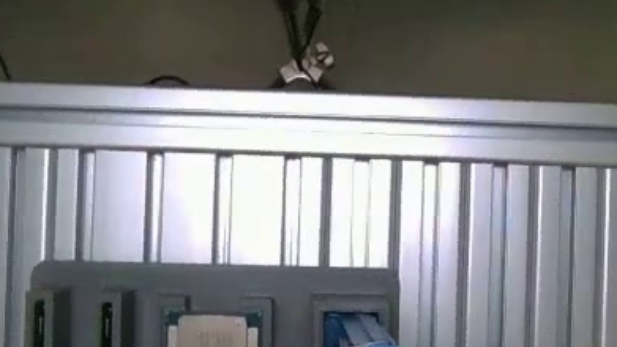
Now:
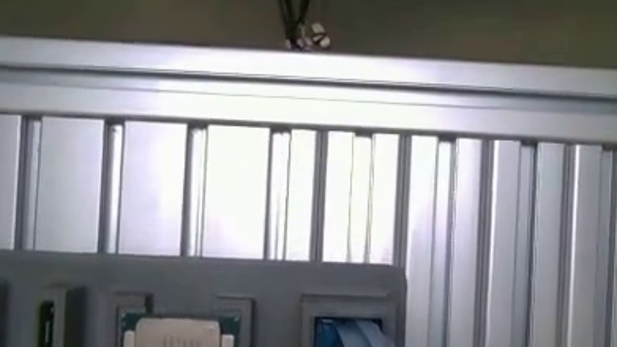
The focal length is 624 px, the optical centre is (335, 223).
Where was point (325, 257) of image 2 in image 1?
[332, 263]
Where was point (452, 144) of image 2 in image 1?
[436, 167]
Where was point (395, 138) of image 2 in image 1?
[388, 162]
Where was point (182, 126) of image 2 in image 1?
[211, 156]
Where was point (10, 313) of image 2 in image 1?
[73, 312]
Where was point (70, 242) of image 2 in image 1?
[120, 253]
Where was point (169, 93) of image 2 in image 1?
[200, 129]
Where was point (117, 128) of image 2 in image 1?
[157, 158]
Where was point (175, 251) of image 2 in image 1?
[208, 260]
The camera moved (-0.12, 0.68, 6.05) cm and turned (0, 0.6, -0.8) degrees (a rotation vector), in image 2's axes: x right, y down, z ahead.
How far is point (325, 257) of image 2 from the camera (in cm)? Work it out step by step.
Same point in image 1: (332, 263)
Lens distortion: small
Corrected for the turn = (332, 263) rotated by (0, -0.6, 0.8) degrees = (325, 263)
Parallax in y = 263 − 257 = 6 px, too small to triangulate
Depth by eye ≈ 29.4 cm
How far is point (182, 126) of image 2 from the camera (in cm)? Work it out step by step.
Same point in image 1: (211, 156)
Lens distortion: small
Corrected for the turn = (211, 156) rotated by (0, -0.6, 0.8) degrees = (205, 154)
Parallax in y = 154 − 126 = 28 px
Pixels from centre = 154 − 223 = -69 px
Depth = (focal length × move down − pixels from centre × move ahead) / parallax = (624 × 0.68 − (-69) × 6.05) / 28 = (424.32 − (-417.45)) / 28 = 841.77 / 28 = 30.1 cm
